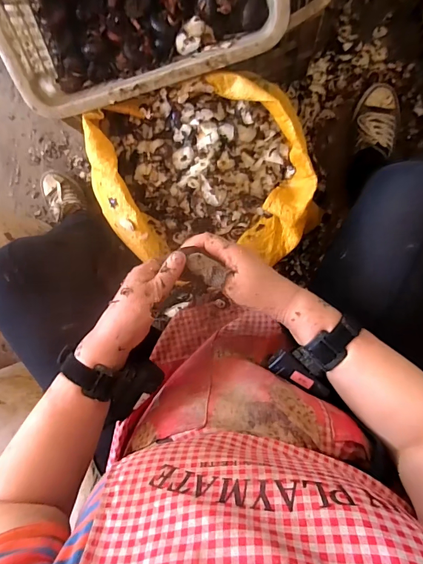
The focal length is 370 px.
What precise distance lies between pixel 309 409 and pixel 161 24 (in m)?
0.52

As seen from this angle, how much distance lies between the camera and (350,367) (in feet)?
1.23

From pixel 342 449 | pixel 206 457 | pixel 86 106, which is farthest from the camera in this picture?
pixel 86 106

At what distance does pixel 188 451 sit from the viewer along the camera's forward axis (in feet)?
0.97

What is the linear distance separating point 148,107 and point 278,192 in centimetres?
22.1

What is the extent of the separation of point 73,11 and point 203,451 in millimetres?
594

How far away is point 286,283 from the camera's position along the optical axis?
1.313ft

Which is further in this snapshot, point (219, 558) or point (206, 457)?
point (206, 457)

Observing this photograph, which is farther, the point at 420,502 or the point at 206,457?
the point at 420,502

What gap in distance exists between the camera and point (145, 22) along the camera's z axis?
0.50 meters

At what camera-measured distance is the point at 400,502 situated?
0.33 m

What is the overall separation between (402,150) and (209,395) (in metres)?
0.71

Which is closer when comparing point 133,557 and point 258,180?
point 133,557

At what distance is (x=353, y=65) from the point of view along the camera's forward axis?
78.2cm

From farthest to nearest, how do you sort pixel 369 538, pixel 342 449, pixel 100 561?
pixel 342 449
pixel 100 561
pixel 369 538

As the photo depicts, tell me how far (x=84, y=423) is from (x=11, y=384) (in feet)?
1.31

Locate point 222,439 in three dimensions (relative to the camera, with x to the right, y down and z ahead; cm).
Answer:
(0.9, 13.8, 32.2)

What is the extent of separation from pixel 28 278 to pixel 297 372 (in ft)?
1.14

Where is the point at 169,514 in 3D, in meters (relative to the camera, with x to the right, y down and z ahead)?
(-0.028, 0.152, 0.241)

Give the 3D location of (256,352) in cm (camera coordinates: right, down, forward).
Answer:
(5.5, 8.6, 45.1)

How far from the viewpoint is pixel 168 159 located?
0.53 meters

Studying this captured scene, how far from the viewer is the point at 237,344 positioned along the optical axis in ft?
1.51

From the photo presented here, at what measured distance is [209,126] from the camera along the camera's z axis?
0.51m
